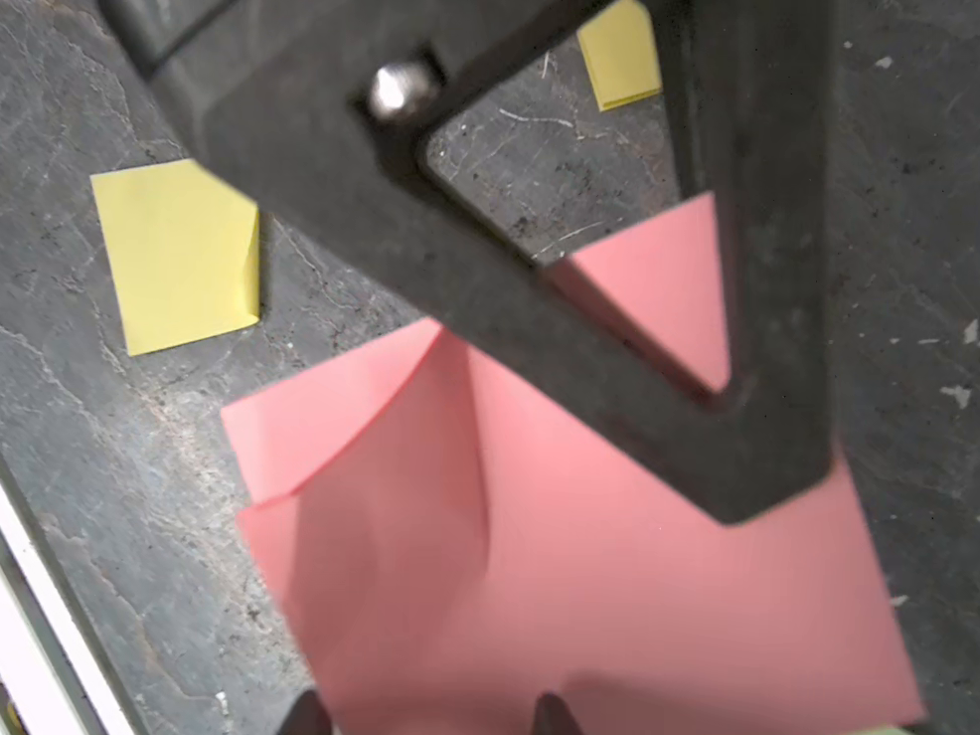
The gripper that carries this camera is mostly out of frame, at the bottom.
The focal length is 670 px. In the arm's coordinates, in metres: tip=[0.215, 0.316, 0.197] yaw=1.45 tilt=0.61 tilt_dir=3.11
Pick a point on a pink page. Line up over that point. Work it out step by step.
Pink page: pixel (483, 566)
Where the gripper would land: (442, 723)
Offset right in the image ≈ 0.006 m
Offset up in the image ≈ 0.021 m
Image right, in the arm's axes = (cos(yaw), sin(yaw)) = (cos(1.45), sin(1.45)) = (0.121, 0.993)
Image up, in the arm's axes = (-sin(yaw), cos(yaw)) = (-0.993, 0.121)
Move = offset right × image right + offset up × image up = 0.006 × (0.121, 0.993) + 0.021 × (-0.993, 0.121) = (-0.020, 0.008) m
Target = tip + move = (0.215, 0.316) + (-0.020, 0.008) = (0.195, 0.324) m
Length of the move = √((-0.020)² + 0.008²) = 0.022 m
Lined up before moving (within 0.02 m)? 0.022 ≥ 0.02, so no
